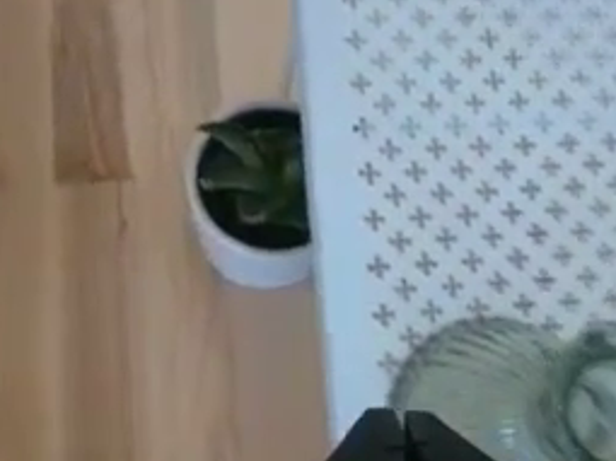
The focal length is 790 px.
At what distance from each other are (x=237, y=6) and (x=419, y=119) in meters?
0.208

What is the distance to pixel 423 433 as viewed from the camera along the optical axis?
9.4cm

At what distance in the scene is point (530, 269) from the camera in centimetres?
26.2

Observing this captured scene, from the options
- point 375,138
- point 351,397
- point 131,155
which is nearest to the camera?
point 351,397

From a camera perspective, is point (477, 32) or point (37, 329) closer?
point (477, 32)

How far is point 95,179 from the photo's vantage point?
412mm

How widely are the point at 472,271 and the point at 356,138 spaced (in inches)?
2.32

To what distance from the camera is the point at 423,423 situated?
3.84 inches

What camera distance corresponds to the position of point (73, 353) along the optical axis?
1.271 feet

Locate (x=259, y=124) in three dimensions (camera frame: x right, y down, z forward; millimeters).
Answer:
(-21, -46, 352)

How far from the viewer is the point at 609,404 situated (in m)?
0.252

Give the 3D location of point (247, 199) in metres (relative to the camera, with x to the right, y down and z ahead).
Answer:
(-0.025, -0.013, 0.337)

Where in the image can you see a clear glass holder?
(568, 406)

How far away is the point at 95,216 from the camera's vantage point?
0.407 meters

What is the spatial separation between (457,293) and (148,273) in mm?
194

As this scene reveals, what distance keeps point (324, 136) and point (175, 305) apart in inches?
6.54

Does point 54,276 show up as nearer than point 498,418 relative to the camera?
No

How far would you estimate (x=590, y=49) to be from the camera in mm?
286
